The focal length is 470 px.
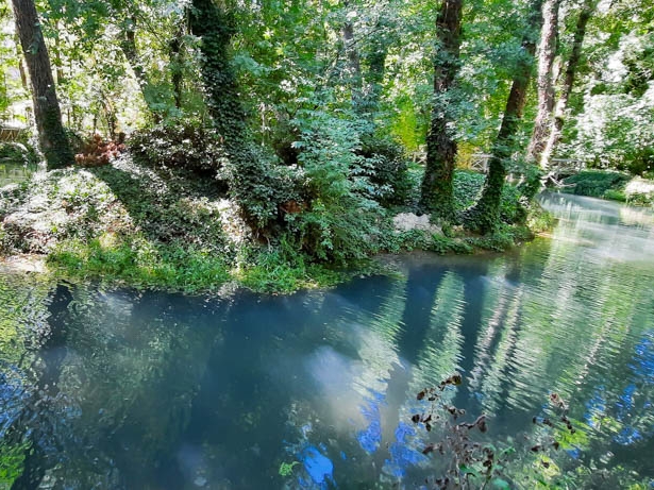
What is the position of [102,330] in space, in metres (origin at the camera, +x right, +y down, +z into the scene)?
(-2.55, 0.97, 4.95)

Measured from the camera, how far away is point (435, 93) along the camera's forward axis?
10.5 meters

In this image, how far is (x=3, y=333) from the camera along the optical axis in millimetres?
4471

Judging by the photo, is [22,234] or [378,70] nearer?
[22,234]

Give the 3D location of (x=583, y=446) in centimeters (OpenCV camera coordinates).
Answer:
(199, 162, 417)

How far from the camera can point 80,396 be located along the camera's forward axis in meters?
3.72

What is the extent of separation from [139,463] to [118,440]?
312 millimetres

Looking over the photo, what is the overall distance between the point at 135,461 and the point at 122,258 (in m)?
4.23

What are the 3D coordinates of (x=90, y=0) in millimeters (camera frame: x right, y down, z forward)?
(-4462, -4641, 8201)

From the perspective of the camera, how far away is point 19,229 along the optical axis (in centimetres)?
717

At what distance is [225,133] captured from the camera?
8202 millimetres

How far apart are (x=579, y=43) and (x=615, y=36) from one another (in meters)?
11.2

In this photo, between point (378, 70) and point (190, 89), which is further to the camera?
point (378, 70)

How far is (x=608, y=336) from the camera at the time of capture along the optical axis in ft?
21.9

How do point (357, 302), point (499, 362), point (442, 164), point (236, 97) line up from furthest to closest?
point (442, 164)
point (236, 97)
point (357, 302)
point (499, 362)

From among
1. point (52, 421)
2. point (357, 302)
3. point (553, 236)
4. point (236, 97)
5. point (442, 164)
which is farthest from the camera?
point (553, 236)

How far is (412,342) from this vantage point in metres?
5.78

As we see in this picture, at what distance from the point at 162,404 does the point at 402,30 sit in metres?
9.12

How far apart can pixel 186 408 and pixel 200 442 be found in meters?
0.47

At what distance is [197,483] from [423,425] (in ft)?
6.64

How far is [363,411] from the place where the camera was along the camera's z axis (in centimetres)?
419

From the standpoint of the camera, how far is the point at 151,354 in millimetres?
4634

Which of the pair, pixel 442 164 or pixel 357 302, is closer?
pixel 357 302
